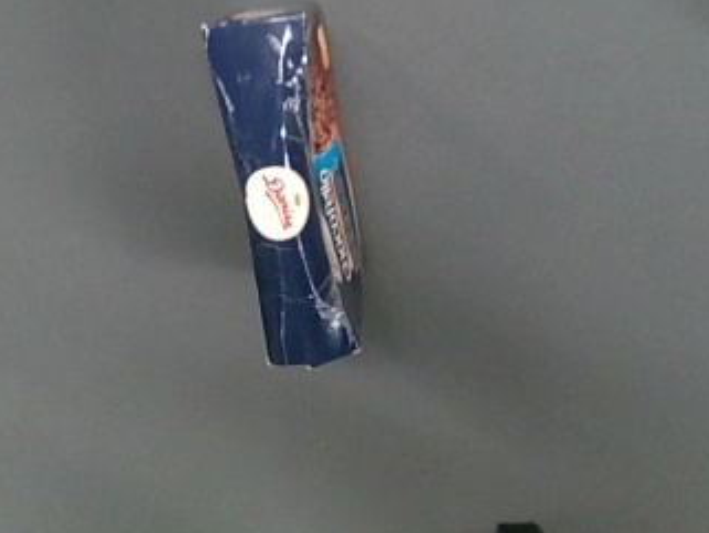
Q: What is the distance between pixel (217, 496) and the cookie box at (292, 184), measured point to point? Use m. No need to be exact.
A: My estimate is 0.25 m.
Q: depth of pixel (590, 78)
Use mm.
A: 412 mm, roughly.
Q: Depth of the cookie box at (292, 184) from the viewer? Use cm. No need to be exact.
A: 33 cm, roughly.
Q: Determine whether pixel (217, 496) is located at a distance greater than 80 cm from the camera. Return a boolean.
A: False
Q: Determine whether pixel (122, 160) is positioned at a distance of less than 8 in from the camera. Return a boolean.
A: False
